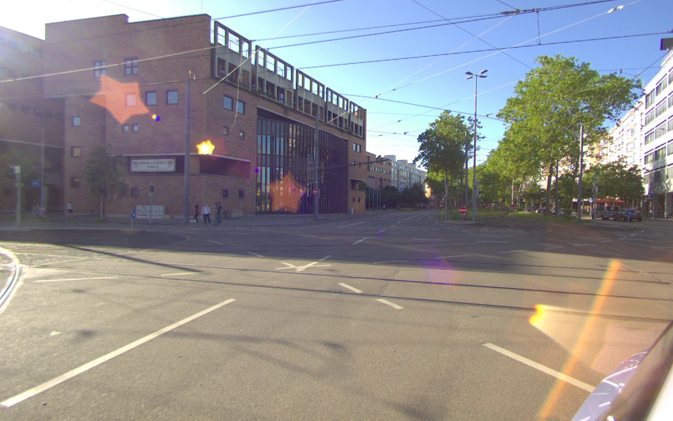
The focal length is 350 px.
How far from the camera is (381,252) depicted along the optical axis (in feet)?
35.9

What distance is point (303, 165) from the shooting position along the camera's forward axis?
46.6 meters

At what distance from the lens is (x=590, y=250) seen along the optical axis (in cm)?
1266

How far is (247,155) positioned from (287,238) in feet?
93.0

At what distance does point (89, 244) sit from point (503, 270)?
13.1 metres

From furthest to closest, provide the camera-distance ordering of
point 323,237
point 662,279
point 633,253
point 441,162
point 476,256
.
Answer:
point 441,162 → point 323,237 → point 633,253 → point 476,256 → point 662,279

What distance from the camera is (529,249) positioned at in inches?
476

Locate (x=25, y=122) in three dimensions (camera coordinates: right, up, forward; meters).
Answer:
(-37.94, 10.31, 42.11)

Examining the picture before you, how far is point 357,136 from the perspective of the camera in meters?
66.2

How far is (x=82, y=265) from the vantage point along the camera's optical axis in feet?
26.6

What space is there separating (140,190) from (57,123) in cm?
1964

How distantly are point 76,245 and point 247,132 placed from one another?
101 ft

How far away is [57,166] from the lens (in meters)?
46.2

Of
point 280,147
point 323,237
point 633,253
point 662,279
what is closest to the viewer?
point 662,279

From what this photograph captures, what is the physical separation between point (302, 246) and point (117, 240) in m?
7.28

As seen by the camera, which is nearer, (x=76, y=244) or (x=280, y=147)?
(x=76, y=244)

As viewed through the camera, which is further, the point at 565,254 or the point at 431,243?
the point at 431,243

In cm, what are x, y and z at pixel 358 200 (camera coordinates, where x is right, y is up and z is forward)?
(427, 175, 6720)

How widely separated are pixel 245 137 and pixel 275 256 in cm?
3288

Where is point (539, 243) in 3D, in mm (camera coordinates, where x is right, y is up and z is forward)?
(8256, -1300, 14428)

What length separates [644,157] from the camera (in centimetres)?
6428

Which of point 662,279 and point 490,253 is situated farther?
point 490,253

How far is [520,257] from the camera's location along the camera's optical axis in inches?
407
